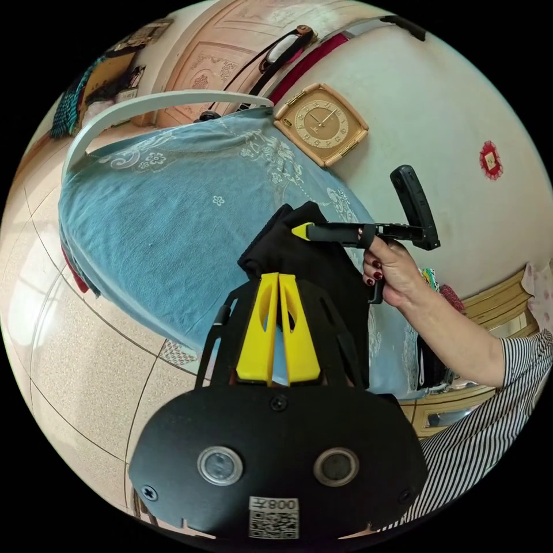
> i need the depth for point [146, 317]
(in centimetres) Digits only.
13.5
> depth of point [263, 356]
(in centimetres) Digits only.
6.7
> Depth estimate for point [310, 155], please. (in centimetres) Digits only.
52.1
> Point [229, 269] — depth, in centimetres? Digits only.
19.2
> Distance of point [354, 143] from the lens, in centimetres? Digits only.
47.0
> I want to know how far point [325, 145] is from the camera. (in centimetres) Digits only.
50.6
